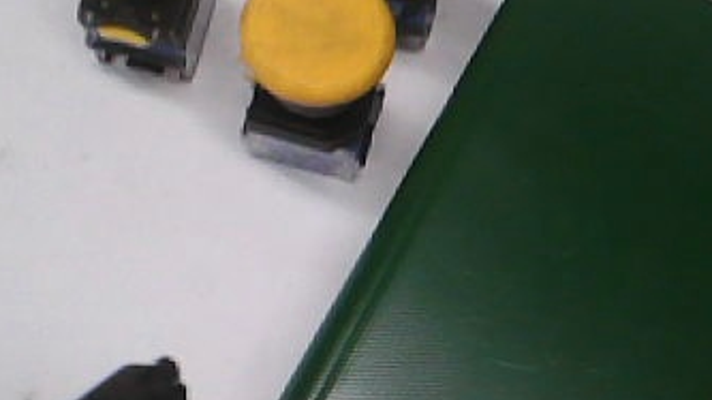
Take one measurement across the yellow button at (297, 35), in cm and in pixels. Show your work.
Physical size: about 3.7 cm
Edge pixels: (242, 35), (394, 35)
Apparent size = 394 - 242 = 152 px
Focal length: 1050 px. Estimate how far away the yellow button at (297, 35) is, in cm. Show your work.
Distance from the camera = focal length * physical size / apparent size = 1050 * 3.7 / 152 = 25.6 cm
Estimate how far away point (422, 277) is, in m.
0.25
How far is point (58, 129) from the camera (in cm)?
31.6
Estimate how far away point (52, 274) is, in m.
0.30
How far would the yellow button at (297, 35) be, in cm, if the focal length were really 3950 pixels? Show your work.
Distance from the camera = focal length * physical size / apparent size = 3950 * 3.7 / 152 = 96.2 cm
